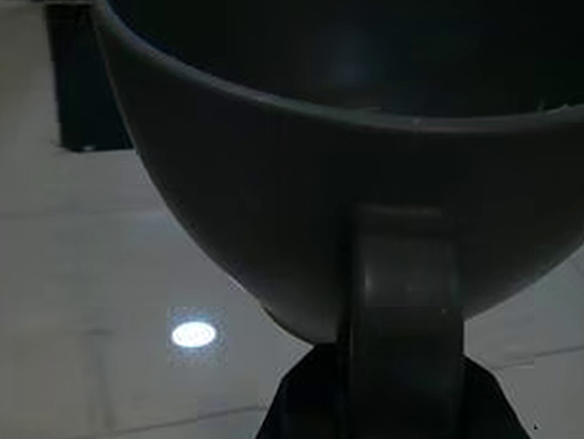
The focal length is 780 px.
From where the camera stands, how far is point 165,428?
40.16 inches

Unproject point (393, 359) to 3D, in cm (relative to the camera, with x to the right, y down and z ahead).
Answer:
(1.1, 1.5, 8.1)

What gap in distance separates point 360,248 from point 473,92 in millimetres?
90

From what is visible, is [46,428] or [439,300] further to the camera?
[46,428]

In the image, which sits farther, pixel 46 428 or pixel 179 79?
pixel 46 428

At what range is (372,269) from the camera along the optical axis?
8.3 cm

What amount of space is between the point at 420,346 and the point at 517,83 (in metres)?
0.10

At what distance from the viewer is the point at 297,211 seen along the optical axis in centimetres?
9.5

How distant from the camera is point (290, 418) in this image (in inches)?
3.37

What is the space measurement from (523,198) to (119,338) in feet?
3.63

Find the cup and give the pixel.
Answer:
(397, 104)

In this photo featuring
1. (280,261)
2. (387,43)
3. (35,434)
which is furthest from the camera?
(35,434)

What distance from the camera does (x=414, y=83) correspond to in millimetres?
173

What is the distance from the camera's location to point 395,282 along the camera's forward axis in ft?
0.27

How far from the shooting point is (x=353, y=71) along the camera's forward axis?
0.18m

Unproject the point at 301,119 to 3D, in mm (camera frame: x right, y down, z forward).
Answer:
(1, -11, 86)

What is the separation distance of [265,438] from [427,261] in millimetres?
27

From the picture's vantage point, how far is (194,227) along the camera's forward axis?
117 millimetres
